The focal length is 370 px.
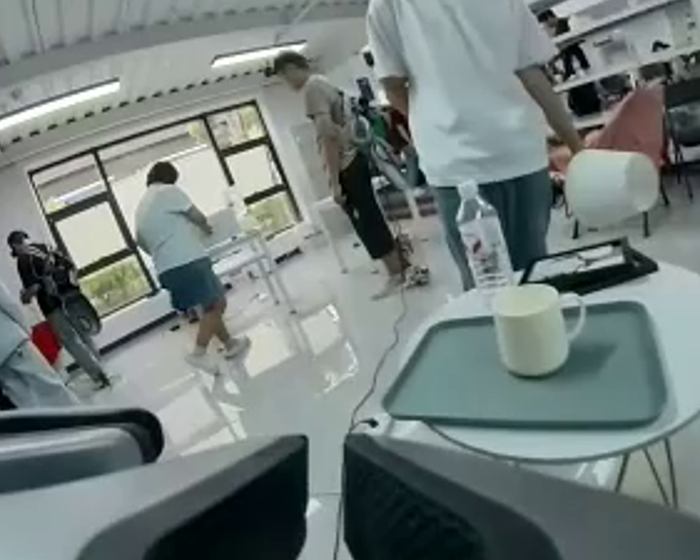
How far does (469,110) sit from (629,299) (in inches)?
23.90

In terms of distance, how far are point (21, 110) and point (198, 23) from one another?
5.769ft

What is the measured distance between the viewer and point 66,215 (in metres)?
3.826

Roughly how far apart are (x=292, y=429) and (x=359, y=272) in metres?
1.980

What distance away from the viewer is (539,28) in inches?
35.38

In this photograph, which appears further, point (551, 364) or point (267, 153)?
point (267, 153)

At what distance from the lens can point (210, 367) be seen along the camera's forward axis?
2610mm

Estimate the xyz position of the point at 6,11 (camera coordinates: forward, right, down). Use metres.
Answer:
(1.514, -2.217, -1.732)

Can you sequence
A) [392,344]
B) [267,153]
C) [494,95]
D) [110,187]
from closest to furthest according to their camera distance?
[494,95] < [392,344] < [110,187] < [267,153]

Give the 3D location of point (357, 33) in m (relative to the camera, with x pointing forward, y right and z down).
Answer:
(4.367, 0.143, -3.233)

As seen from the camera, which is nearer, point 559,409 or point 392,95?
point 559,409

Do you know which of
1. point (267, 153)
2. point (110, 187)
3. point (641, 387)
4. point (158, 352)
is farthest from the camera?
point (267, 153)

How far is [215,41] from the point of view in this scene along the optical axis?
331.2 centimetres

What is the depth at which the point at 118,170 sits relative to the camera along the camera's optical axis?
13.414 ft

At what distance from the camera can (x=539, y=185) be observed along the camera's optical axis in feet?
3.152

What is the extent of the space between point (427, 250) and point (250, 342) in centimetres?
172.5

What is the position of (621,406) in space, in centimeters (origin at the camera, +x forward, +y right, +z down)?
(34.0, 28.0, 13.3)

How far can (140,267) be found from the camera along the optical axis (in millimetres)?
4378

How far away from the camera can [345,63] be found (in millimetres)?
4552

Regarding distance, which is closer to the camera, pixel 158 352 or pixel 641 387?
pixel 641 387

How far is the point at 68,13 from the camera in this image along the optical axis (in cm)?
190.8

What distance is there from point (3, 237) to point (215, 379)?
11.244ft

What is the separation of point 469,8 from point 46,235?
15.893ft
